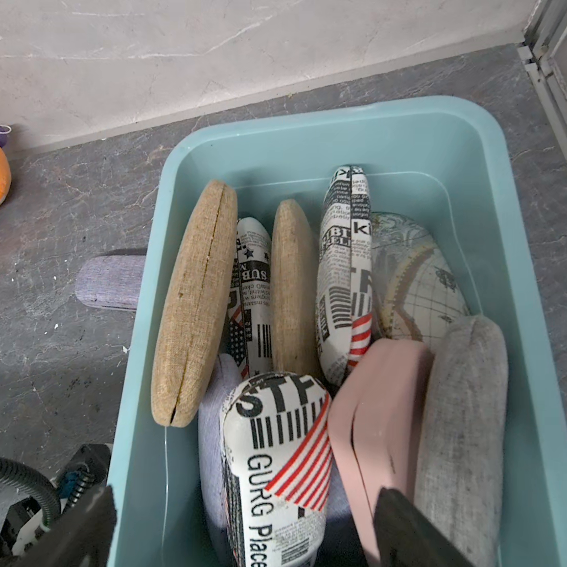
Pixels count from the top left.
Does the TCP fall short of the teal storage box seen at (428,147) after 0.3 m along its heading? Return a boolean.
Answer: false
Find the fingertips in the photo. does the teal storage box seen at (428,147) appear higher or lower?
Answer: In the photo, the teal storage box seen at (428,147) appears higher than the fingertips.
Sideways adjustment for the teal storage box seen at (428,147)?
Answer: Maybe 0.127 m right.
